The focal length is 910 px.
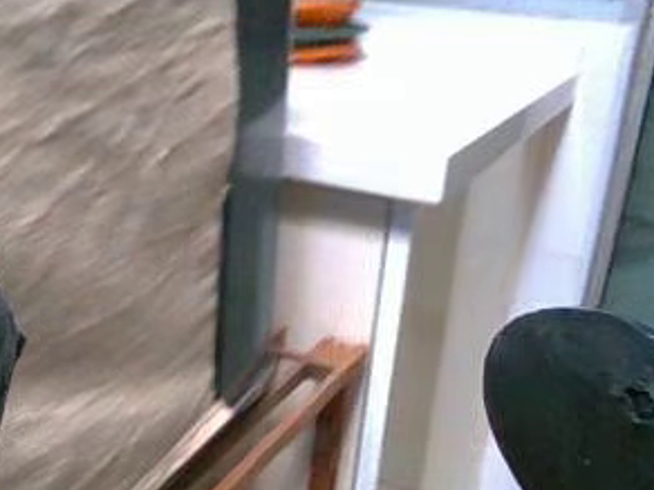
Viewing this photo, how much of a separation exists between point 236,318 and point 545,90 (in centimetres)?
50.9

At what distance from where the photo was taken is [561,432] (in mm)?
91

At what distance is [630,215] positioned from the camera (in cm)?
118.1

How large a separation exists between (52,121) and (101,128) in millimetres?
30

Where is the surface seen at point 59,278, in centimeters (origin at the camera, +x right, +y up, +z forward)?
(-10.2, -1.2, 33.0)

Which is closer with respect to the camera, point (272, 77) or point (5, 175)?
point (5, 175)

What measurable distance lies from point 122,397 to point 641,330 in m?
0.331

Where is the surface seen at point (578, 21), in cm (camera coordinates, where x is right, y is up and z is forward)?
(25.4, 23.1, 98.1)

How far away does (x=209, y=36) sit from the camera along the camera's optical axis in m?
0.399

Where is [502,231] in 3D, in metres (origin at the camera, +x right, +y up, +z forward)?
(0.170, 0.014, 0.938)

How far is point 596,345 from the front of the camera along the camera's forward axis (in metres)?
0.088

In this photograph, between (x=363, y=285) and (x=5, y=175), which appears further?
(x=363, y=285)

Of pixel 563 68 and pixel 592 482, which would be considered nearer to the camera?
pixel 592 482

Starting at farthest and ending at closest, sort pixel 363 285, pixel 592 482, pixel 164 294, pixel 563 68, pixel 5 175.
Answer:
pixel 563 68 > pixel 363 285 > pixel 164 294 > pixel 5 175 > pixel 592 482

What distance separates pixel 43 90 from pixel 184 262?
0.138 m

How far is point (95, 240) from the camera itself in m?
0.347

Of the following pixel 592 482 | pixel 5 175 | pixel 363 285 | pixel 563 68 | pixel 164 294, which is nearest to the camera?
pixel 592 482

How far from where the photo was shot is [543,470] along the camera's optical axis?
0.096m

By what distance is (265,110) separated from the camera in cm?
47.9

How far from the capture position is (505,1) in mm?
990

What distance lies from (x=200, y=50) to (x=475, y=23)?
66.2cm

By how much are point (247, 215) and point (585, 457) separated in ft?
1.323

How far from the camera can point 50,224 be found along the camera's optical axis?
31.9 centimetres
